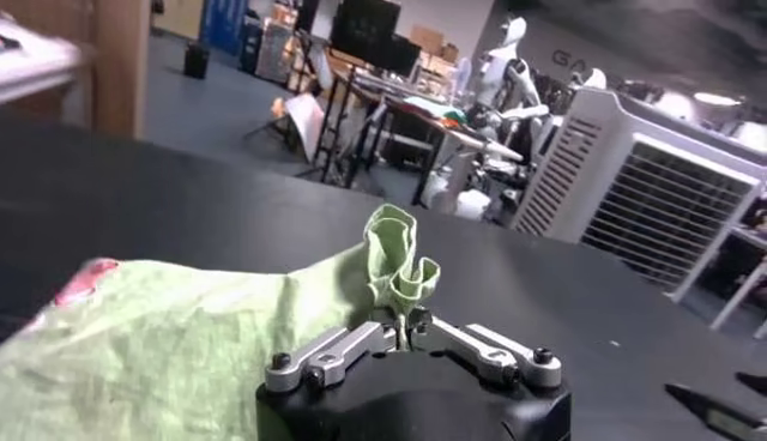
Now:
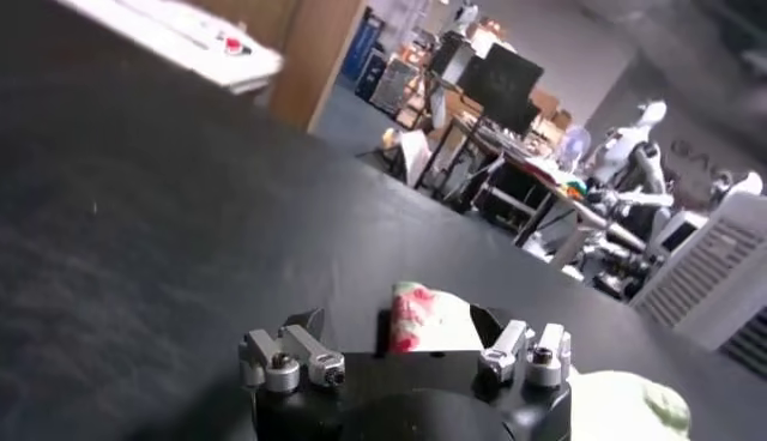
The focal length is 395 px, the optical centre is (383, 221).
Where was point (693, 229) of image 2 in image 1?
[556, 132]
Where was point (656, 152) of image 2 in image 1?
[524, 67]
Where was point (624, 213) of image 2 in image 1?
[514, 130]
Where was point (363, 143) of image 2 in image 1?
[254, 119]
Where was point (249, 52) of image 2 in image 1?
[17, 45]
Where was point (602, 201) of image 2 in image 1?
[488, 124]
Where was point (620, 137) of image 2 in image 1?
[492, 59]
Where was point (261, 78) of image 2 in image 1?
[51, 74]
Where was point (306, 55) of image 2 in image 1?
[115, 39]
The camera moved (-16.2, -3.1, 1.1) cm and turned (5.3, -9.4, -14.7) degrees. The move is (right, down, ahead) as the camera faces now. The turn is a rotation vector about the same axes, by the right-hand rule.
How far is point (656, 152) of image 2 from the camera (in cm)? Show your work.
Same point in image 1: (524, 67)
Lens distortion: small
Corrected for the turn = (524, 67) rotated by (-5.3, 9.4, 14.7) degrees = (629, 148)
Parallax in x = 629 − 656 = -27 px
Pixels from centre = 629 − 383 = 246 px
Depth = (focal length × move right − pixels from centre × move ahead) ÷ parallax = (395 × (-16.2) − 246 × 1.1) ÷ (-27) = (-6399 − 270.6) ÷ (-27) = -6669.6 ÷ (-27) = 247.0 cm
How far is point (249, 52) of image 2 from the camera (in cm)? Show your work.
Same point in image 1: (17, 45)
Lens distortion: small
Corrected for the turn = (17, 45) rotated by (-5.3, 9.4, 14.7) degrees = (175, 38)
Parallax in x = 175 − 249 = -74 px
Pixels from centre = 175 − 383 = -208 px
Depth = (focal length × move right − pixels from centre × move ahead) ÷ parallax = (395 × (-16.2) − (-208) × 1.1) ÷ (-74) = (-6399 − (-228.8)) ÷ (-74) = -6170.2 ÷ (-74) = 83.4 cm
